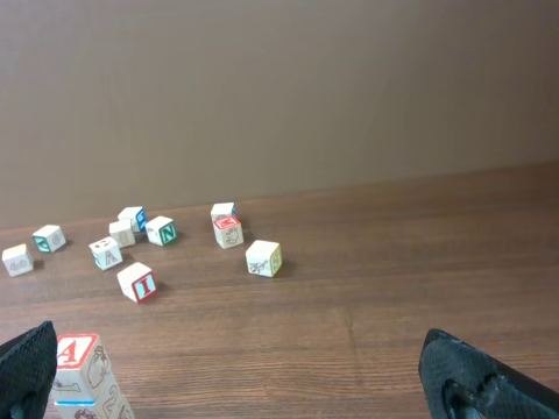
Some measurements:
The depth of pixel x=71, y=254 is 530 mm.
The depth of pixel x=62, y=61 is 523 mm.
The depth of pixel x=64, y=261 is 512 mm.
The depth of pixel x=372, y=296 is 393 mm.
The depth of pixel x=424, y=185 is 614 mm.
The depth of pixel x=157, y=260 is 491 mm.
